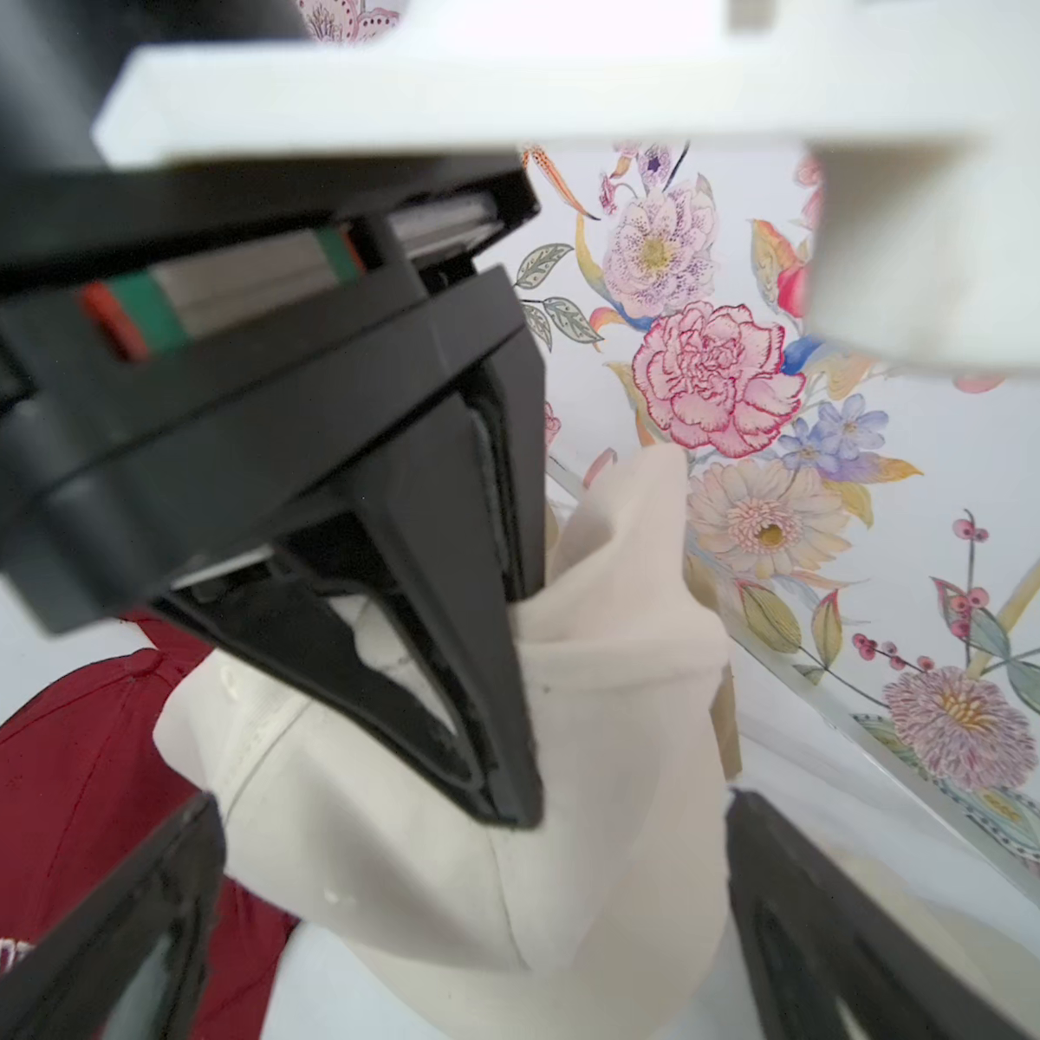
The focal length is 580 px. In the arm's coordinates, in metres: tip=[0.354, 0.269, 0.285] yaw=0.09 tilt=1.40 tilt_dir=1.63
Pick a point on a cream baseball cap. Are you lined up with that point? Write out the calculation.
Cream baseball cap: at (471, 882)
Where the gripper would land if it went straight down: (477, 830)
Error right in the image: about 0.003 m
Error up in the image: about 0.003 m
Image right, in the arm's axes = (cos(yaw), sin(yaw)) = (cos(0.09), sin(0.09)) = (0.996, 0.090)
Image up, in the arm's axes = (-sin(yaw), cos(yaw)) = (-0.090, 0.996)
Move = error right * image right + error up * image up = 0.003 * (0.996, 0.090) + 0.003 * (-0.090, 0.996) = (0.003, 0.003) m
New position = tip + move = (0.354, 0.269) + (0.003, 0.003) = (0.357, 0.272) m
Distance to move = sqrt(0.003^2 + 0.003^2) = 0.004 m
Lined up (within 0.02 m)? 0.004 < 0.02, so yes
